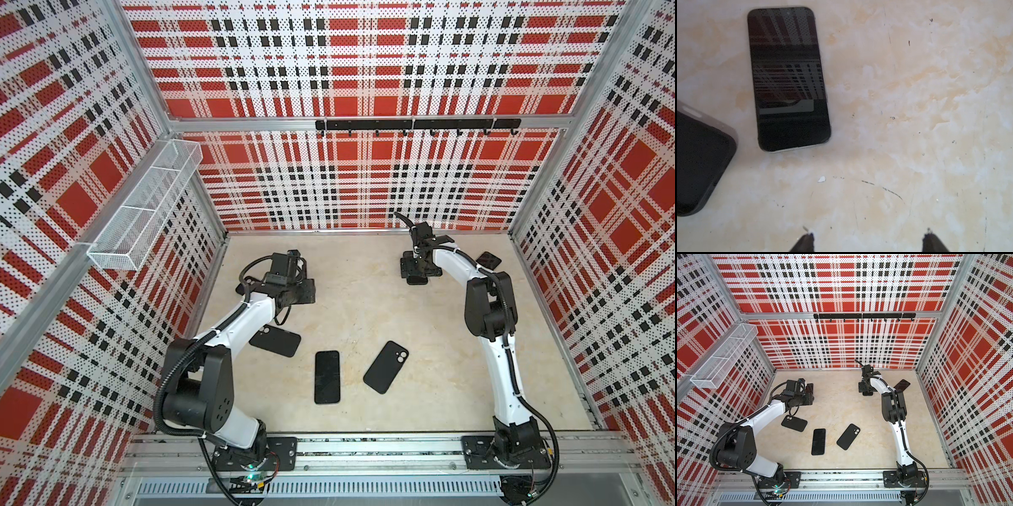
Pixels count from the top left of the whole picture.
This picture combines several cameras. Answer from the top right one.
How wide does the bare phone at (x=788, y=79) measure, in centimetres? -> roughly 7.0 cm
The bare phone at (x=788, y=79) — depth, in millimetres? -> roughly 208 mm
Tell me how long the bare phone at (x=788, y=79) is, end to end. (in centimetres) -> roughly 14.6 cm
